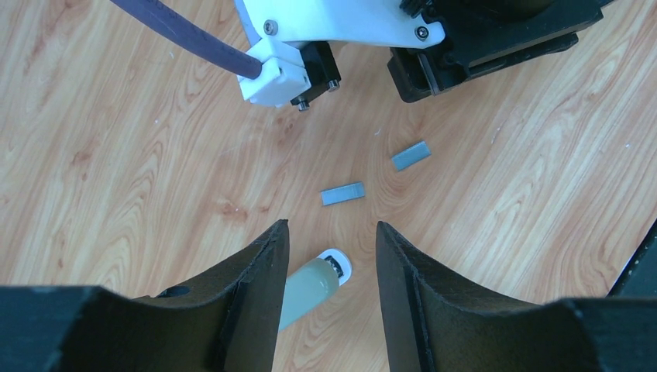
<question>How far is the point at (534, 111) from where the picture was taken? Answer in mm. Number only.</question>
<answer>243</answer>
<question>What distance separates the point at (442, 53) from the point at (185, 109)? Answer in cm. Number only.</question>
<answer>25.1</answer>
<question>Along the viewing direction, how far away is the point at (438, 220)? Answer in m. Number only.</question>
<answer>0.259</answer>
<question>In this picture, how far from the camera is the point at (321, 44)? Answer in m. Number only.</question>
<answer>0.135</answer>
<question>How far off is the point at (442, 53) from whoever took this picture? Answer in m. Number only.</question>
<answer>0.144</answer>
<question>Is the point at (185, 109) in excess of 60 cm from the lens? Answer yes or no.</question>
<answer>no</answer>
